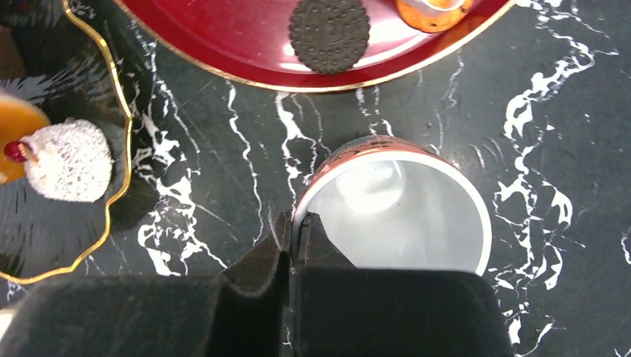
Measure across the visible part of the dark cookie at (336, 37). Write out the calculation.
Physical size: about 4.9 cm
Endpoints: (289, 37), (369, 37)
Size in the image = 369 - 289 = 80 px
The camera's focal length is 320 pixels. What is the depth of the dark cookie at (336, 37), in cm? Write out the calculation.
Depth = focal length * physical size / size in the image = 320 * 4.9 / 80 = 19.6 cm
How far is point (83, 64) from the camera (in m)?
0.221
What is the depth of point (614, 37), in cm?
19.1
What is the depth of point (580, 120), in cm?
20.6
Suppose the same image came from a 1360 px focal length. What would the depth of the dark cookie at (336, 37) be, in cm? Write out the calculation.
Depth = focal length * physical size / size in the image = 1360 * 4.9 / 80 = 83.3 cm
